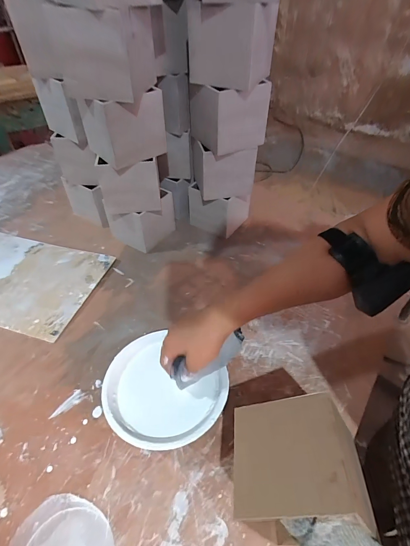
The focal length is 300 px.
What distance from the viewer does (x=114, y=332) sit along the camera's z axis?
0.56 meters

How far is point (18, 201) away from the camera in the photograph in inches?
33.86

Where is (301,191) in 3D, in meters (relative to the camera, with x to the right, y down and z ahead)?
(0.622, -0.521, 1.954)

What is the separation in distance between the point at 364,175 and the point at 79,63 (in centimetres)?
182.3

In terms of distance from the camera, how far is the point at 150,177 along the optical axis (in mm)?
596

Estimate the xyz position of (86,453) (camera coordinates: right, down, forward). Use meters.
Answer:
(-0.163, 0.249, 0.414)

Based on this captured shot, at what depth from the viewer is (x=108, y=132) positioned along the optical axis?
51.4cm

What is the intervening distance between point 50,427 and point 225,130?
563 mm

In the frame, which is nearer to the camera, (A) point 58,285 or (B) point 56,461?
(B) point 56,461

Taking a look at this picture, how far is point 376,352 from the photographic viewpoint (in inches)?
20.31

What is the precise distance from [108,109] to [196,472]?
0.55m

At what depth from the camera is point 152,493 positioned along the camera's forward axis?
1.248ft

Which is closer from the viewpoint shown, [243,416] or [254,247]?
[243,416]

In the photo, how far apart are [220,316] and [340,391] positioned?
0.26m

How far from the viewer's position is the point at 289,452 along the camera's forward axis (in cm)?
29.5

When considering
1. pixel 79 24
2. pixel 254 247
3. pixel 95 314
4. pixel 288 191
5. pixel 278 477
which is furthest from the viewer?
pixel 288 191

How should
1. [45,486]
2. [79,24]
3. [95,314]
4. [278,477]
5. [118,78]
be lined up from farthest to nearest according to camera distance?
[95,314] → [118,78] → [79,24] → [45,486] → [278,477]

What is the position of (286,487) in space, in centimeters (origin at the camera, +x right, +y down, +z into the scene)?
(7.5, 19.7, 27.3)

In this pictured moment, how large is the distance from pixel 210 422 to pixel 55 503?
0.706ft

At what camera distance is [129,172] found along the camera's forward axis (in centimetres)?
57.6

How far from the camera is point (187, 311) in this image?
0.59 m

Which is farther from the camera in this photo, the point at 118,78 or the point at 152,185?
the point at 152,185

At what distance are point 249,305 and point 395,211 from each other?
0.18m
